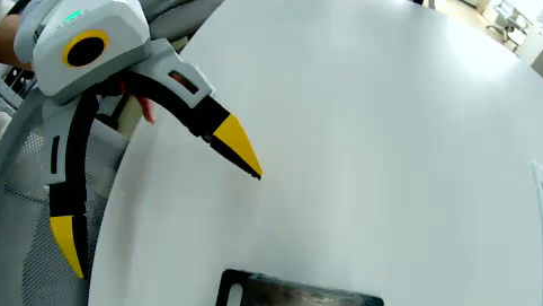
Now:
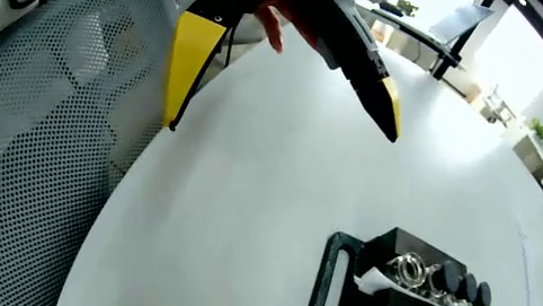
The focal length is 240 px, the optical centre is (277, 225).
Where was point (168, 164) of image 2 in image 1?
[115, 237]
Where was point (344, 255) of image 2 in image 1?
[237, 289]
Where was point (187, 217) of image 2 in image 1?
[131, 277]
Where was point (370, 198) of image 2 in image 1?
[270, 220]
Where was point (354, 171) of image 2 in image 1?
[254, 192]
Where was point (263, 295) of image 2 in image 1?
out of view
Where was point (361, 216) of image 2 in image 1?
[257, 244]
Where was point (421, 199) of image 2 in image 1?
[350, 195]
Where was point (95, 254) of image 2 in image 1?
out of view
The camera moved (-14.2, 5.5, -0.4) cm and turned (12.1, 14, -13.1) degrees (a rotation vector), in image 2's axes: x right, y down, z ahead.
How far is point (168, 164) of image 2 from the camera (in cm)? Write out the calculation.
Match in image 1: (115, 237)
Lens distortion: too large to triangulate
Estimated depth ≈ 16.9 cm
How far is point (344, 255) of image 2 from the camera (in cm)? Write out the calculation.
Match in image 1: (237, 289)
Lens distortion: small
Corrected for the turn = (237, 289) rotated by (-12.1, -14, 13.1) degrees = (144, 335)
Parallax in x = 144 - 344 = -200 px
Pixels from centre = 144 - 277 = -133 px
Depth = (focal length · move right - pixels from centre · move ahead) / parallax = (240 · (-14.2) - (-133) · (-0.4)) / (-200) = (-3408 - 53.2) / (-200) = -3461.2 / (-200) = 17.3 cm
